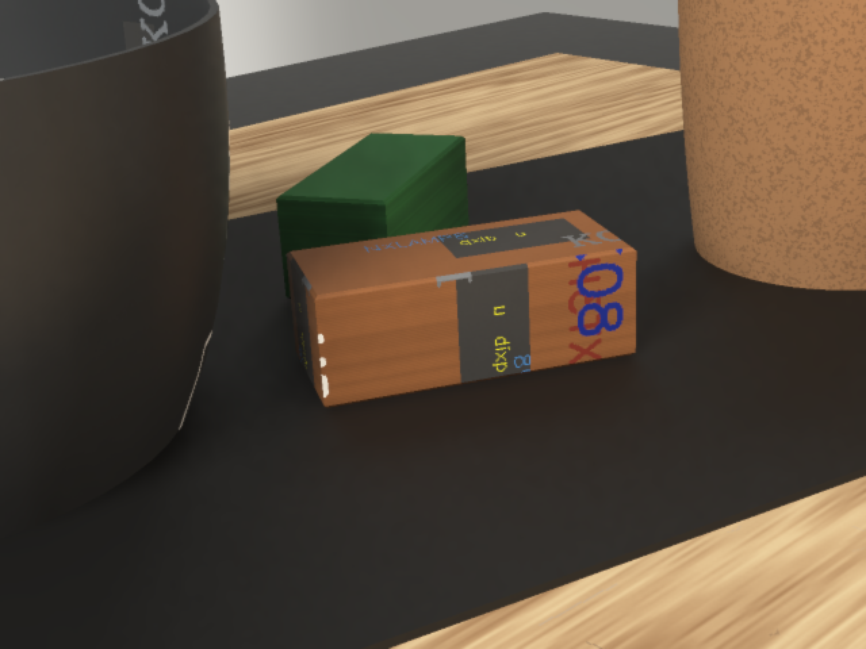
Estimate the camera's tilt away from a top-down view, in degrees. 68
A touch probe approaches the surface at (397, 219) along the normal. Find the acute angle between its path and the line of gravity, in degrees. 90
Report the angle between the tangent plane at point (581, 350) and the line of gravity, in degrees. 0
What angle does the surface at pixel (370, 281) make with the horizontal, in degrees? 2
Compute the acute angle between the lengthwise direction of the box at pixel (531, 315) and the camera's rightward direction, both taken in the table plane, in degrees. 17
